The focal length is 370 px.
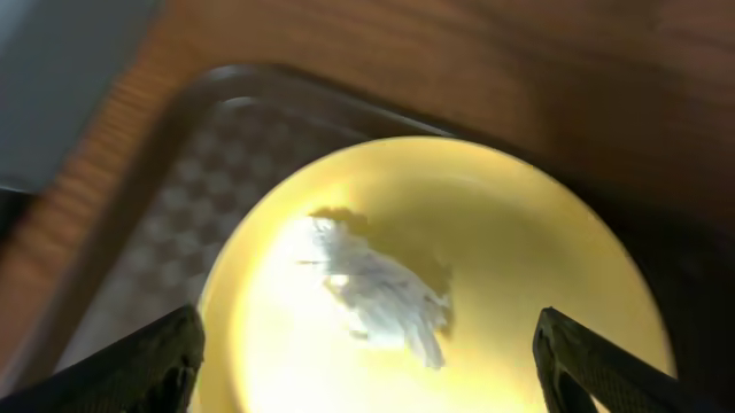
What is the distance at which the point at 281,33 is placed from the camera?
21.2cm

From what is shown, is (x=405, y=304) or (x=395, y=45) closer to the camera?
(x=405, y=304)

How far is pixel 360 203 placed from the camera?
172 millimetres

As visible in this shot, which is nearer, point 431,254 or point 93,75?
point 431,254

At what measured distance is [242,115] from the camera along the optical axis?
0.20m

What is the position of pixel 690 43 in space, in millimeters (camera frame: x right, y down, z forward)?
(163, -81, 184)

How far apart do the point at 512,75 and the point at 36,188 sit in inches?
10.33

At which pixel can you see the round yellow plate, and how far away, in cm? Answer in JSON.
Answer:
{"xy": [517, 264], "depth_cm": 16.1}

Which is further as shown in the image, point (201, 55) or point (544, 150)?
point (201, 55)

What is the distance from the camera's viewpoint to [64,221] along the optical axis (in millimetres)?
197

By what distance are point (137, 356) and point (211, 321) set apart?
0.314ft

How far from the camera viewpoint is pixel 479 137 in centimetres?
18.5

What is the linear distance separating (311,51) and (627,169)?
17.1 cm

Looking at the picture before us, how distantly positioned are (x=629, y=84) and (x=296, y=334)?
0.20 metres

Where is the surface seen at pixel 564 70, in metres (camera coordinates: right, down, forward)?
(0.102, -0.068, 0.188)

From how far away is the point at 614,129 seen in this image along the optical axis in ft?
0.58

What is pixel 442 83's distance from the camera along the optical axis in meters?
0.19

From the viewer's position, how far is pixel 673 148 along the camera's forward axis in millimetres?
173
